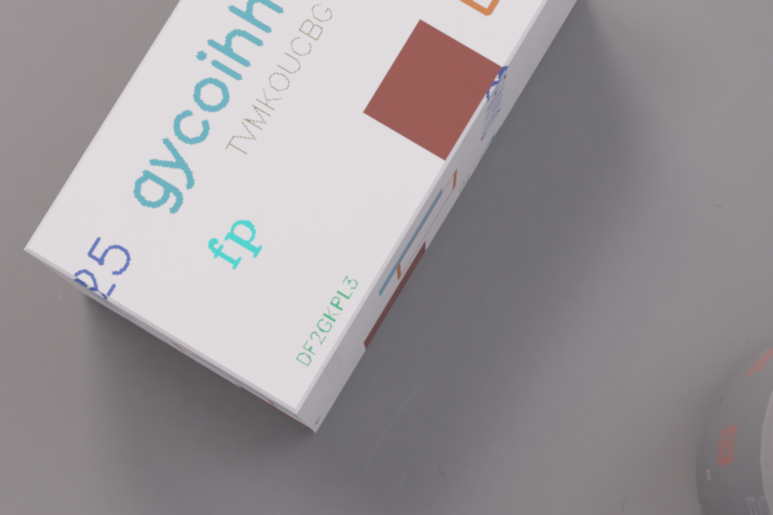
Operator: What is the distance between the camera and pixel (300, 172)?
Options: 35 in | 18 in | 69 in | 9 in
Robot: 18 in
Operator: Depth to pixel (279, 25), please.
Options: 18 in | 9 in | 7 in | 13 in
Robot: 18 in
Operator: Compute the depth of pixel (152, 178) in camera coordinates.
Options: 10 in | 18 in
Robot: 18 in
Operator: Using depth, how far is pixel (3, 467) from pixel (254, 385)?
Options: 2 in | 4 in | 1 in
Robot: 4 in
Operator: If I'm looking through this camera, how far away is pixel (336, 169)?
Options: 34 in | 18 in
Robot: 18 in
